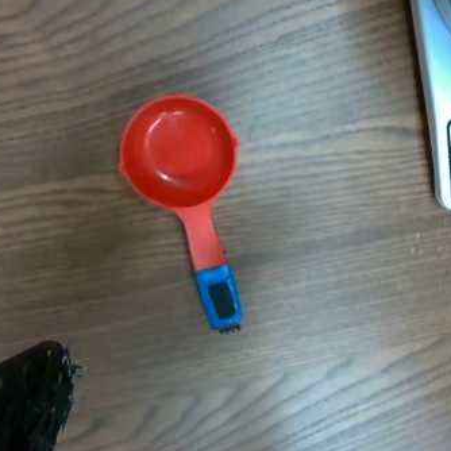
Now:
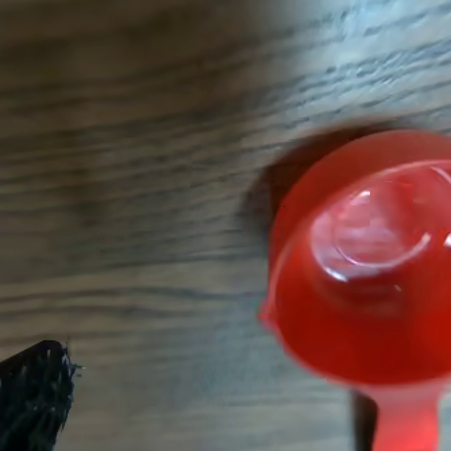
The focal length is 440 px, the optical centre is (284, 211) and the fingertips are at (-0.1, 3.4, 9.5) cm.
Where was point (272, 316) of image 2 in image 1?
[125, 166]
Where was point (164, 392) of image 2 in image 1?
[90, 252]
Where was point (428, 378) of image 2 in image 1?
[205, 200]
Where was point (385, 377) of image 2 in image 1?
[186, 203]
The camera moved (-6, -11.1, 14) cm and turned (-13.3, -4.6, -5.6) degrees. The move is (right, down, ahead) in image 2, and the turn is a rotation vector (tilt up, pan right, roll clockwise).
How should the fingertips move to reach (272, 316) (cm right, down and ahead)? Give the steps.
In image 1: (125, 166)
Lens distortion: small
With the camera's turn undone = (125, 166) rotated by (13.3, 4.6, 5.6) degrees = (167, 47)
Shift in y = 47 - 316 = -269 px
Pixels from centre = 47 - 211 = -164 px
Depth = (focal length · move down - pixels from centre · move ahead) / shift = (440 · (-11.1) - (-164) · 14) / (-269) = (-4884 - (-2296)) / (-269) = -2588 / (-269) = 9.6 cm
Right of the camera = (x - centre x) · depth / focal length = (272 - 284) · 9.6 / 440 = -0.3 cm
Down from the camera = (y - centre y) · depth / focal length = (316 - 211) · 9.6 / 440 = 2.3 cm
Offset = (right, down, depth) - fingertips = (-0.3, 2.3, 9.6) - (-0.1, 3.4, 9.5) = (-0.2, -1.1, 0.1) cm
Would the fingertips close on that exact spot? maybe
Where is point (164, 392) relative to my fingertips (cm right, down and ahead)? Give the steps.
In image 1: (90, 252)
Lens distortion: small
With the camera's turn undone = (90, 252) rotated by (13.3, 4.6, 5.6) degrees = (131, 133)
Shift in y = 133 - 392 = -259 px
Pixels from centre = 133 - 211 = -78 px
Depth = (focal length · move down - pixels from centre · move ahead) / shift = (440 · (-11.1) - (-78) · 14) / (-259) = (-4884 - (-1092)) / (-259) = -3792 / (-259) = 14.6 cm
Right of the camera = (x - centre x) · depth / focal length = (164 - 284) · 14.6 / 440 = -4.0 cm
Down from the camera = (y - centre y) · depth / focal length = (392 - 211) · 14.6 / 440 = 6.0 cm
Offset = (right, down, depth) - fingertips = (-4.0, 6.0, 14.6) - (-0.1, 3.4, 9.5) = (-3.9, 2.6, 5.1) cm
Would the fingertips close on that exact spot? no
